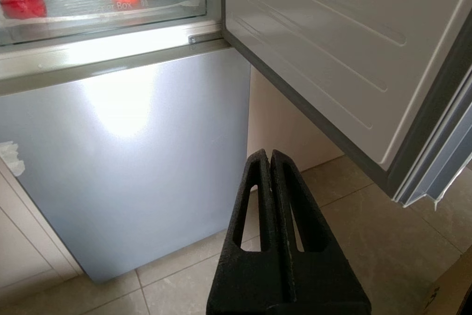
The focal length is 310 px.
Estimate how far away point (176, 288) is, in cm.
108.8
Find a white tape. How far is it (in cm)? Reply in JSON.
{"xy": [6, 148], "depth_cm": 63.7}
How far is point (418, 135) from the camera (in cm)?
32.8
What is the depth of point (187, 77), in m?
0.731
